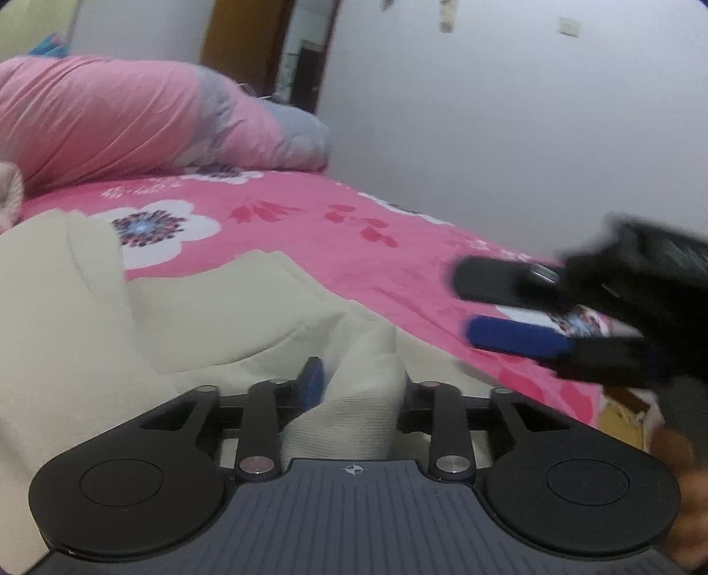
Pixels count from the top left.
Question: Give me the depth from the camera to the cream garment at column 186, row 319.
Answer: Its depth is about 0.175 metres.

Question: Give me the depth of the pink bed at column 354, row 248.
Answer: Its depth is about 0.429 metres.

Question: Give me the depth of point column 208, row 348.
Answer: Its depth is about 0.159 metres.

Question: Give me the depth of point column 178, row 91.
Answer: Its depth is about 0.528 metres.

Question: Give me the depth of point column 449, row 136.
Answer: Its depth is about 1.277 metres.

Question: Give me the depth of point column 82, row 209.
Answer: Its depth is about 0.378 metres.

